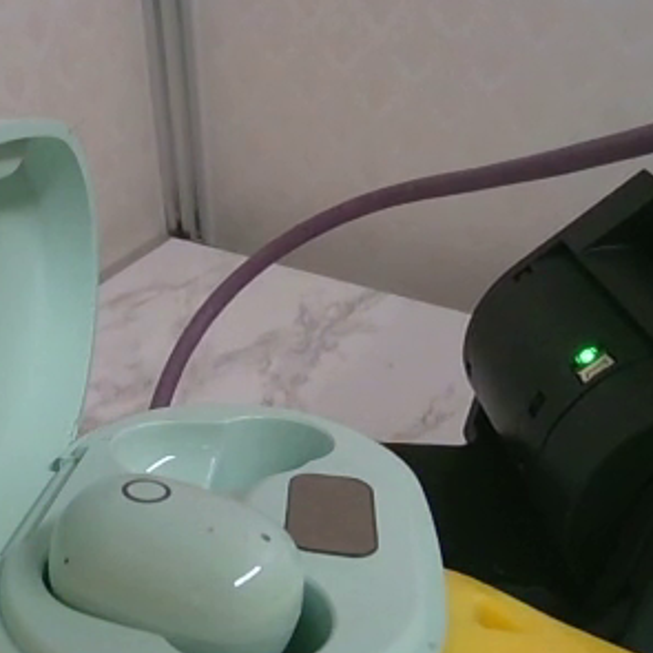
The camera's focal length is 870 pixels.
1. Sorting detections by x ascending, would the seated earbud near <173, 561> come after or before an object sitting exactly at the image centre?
before
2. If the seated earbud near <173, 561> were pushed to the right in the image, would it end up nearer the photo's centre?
yes
